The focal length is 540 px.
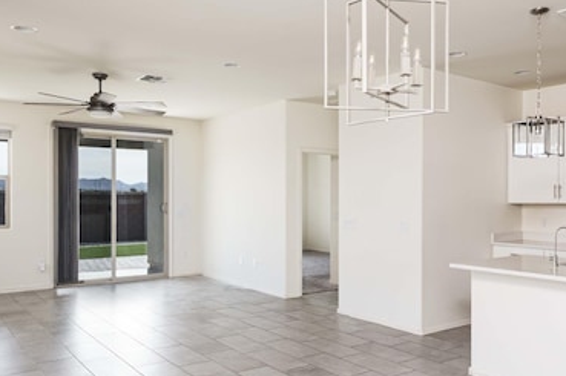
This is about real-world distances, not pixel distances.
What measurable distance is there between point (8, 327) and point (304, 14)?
4.52m

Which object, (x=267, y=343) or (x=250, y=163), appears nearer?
(x=267, y=343)

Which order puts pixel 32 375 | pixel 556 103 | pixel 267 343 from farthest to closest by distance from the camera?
1. pixel 556 103
2. pixel 267 343
3. pixel 32 375

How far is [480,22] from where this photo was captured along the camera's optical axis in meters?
4.10

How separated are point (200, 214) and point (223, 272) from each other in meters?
1.26

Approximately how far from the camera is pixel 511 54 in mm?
4911

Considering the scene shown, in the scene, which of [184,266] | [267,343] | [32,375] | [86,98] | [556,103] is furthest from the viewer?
[184,266]

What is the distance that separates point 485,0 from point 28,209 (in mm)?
6919

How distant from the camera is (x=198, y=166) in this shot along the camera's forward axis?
9624 millimetres

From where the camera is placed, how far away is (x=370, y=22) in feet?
13.5

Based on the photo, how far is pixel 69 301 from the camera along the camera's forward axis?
726cm

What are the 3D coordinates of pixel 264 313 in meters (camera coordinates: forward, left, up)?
(6.39, 0.21, -1.51)

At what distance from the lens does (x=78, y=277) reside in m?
8.50

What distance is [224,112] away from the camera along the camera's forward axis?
28.6 ft

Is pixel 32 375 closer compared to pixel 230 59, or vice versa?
pixel 32 375

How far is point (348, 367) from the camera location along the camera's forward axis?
14.1ft

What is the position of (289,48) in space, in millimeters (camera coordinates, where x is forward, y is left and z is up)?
(4904, -62, 1234)

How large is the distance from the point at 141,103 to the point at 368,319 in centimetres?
344

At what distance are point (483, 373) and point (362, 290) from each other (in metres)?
2.14

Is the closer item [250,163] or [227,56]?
[227,56]

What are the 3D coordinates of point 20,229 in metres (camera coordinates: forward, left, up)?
(8.04, 3.78, -0.61)

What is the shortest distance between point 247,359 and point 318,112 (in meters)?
4.09

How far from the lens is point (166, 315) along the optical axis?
636 cm
